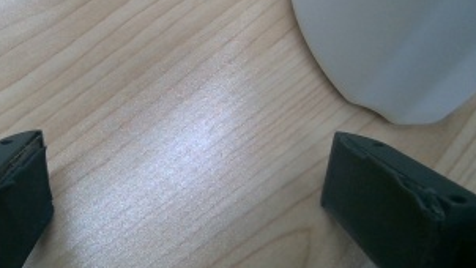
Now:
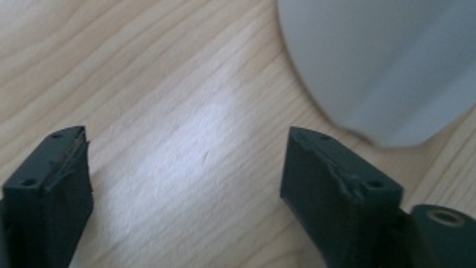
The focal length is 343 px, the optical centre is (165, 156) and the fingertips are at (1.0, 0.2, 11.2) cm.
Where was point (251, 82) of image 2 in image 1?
[261, 57]
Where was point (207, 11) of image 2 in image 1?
out of view
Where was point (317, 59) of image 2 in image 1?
[331, 33]
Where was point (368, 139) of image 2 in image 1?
[383, 116]
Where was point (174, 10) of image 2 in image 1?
out of view
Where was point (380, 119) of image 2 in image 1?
[395, 97]
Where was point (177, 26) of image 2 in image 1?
[185, 0]
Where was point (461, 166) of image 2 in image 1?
out of view
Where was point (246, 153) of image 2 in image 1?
[252, 129]
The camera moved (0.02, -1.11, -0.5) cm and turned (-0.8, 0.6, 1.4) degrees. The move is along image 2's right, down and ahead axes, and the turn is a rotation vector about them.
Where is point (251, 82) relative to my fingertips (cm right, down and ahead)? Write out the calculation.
In image 1: (261, 57)
Lens distortion: small
With the camera's turn undone = (261, 57) rotated by (0.8, -0.6, -1.4) degrees = (255, 50)
Shift in y = 50 − 82 = -32 px
Pixels from centre = 50 − 156 = -106 px
Depth = (focal length × move down − pixels from centre × move ahead) ÷ shift = (343 × (-1.11) − (-106) × (-0.5)) ÷ (-32) = (-380.73 − 53) ÷ (-32) = -433.73 ÷ (-32) = 13.6 cm
Right of the camera = (x − centre x) × depth ÷ focal length = (251 − 165) × 13.6 ÷ 343 = 3.4 cm
Down from the camera = (y − centre y) × depth ÷ focal length = (82 − 156) × 13.6 ÷ 343 = -2.9 cm
Offset = (right, down, depth) − fingertips = (3.4, -2.9, 13.6) − (1.0, 0.2, 11.2) = (2.4, -3.1, 2.4) cm
Between the fingers? no
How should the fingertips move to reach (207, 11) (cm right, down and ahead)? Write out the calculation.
In image 1: out of view, so can't triangulate
Estimated depth ≈ 14.7 cm
Right of the camera = (x − centre x) × depth ÷ focal length = (207 − 165) × 14.7 ÷ 343 = 1.8 cm
Down from the camera = (y − centre y) × depth ÷ focal length = (11 − 156) × 14.7 ÷ 343 = -6.2 cm
Offset = (right, down, depth) − fingertips = (1.8, -6.2, 14.7) − (1.0, 0.2, 11.2) = (0.8, -6.4, 3.5) cm
Between the fingers? no
